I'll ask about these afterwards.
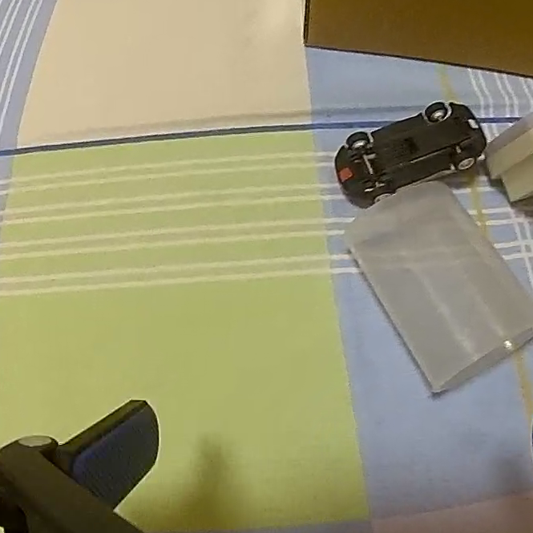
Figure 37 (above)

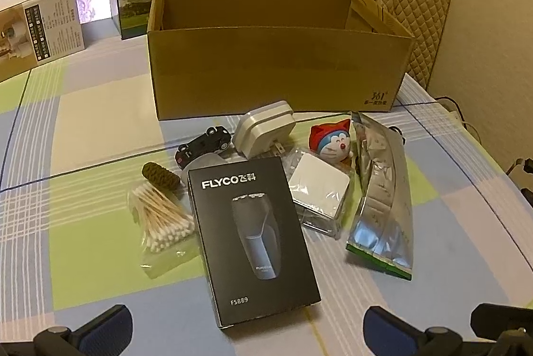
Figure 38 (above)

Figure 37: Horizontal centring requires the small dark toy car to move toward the left.
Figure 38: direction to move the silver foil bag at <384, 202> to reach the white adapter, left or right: left
